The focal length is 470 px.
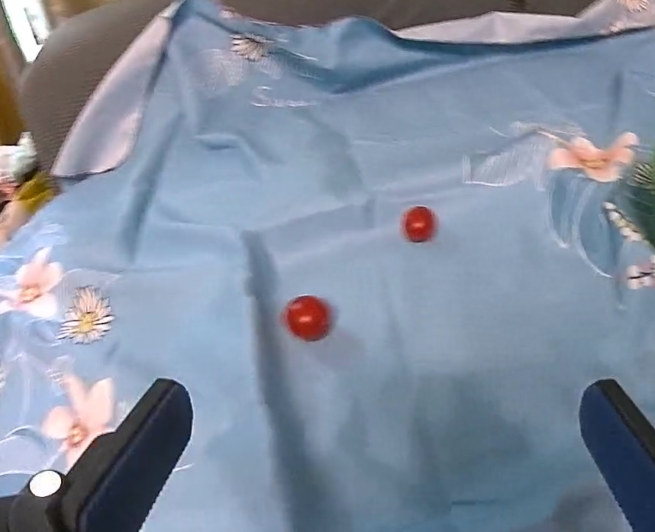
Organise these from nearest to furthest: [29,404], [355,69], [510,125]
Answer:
[29,404]
[510,125]
[355,69]

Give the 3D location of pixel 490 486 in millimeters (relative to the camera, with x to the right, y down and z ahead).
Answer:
(85, 122, 225)

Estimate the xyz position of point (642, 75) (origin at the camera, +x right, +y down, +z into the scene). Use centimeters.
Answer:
(39.0, -24.2, 45.7)

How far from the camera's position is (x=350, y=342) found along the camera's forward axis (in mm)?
321

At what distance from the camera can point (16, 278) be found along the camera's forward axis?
0.446m

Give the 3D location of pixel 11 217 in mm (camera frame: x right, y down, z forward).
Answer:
(-478, -66, 584)

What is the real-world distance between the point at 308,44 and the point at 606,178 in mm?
390

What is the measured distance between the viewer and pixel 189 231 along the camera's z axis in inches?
15.63

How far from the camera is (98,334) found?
1.203ft

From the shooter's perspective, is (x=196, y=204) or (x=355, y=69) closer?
(x=196, y=204)

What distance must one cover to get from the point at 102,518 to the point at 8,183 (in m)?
0.726

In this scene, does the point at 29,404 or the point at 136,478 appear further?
the point at 29,404

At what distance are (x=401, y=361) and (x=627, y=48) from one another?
58.2 centimetres

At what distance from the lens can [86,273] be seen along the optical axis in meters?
0.400

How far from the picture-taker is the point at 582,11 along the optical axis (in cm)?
55.4

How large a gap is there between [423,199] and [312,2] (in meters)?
0.356

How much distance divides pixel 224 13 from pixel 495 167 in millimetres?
394

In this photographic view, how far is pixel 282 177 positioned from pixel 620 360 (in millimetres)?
322

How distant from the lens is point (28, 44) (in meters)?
0.815

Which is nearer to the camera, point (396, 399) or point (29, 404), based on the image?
point (396, 399)

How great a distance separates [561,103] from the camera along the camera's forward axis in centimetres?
46.9

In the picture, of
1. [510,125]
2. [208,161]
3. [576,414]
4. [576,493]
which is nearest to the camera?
[576,493]

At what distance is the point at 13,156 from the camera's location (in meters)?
0.617
